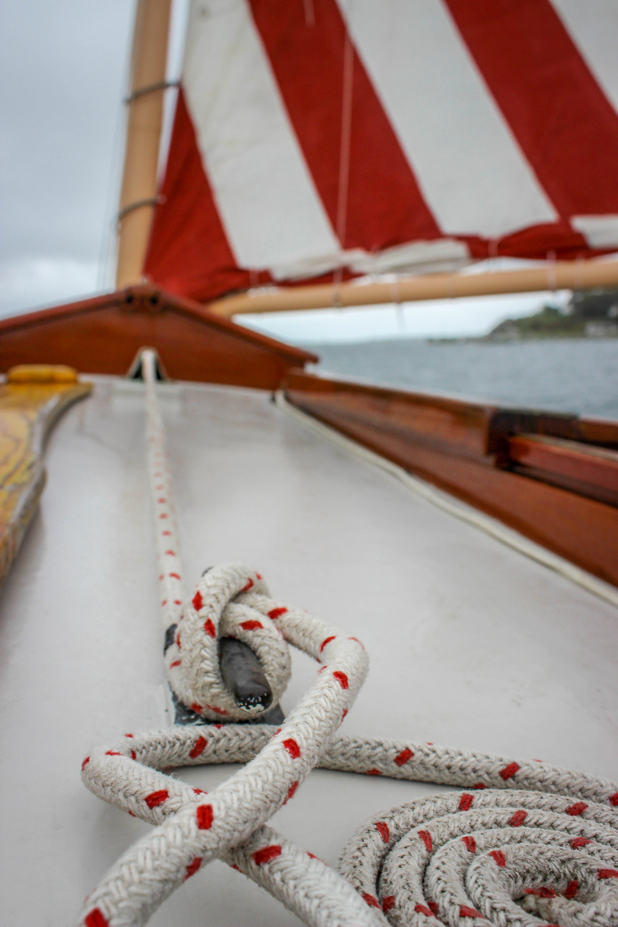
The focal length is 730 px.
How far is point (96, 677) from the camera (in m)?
0.36
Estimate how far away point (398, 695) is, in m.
0.36
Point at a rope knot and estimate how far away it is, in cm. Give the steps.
Pixel: (216, 621)
Edge pixels: (208, 719), (244, 567)
Size in the image = √((244 - 208)² + (719 - 567)²) = 156 px
Real size ≈ 7.0 cm
Depth = focal length × real size / size in the image = 730 × 7.0 / 156 = 32.8 cm
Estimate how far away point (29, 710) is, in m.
0.34
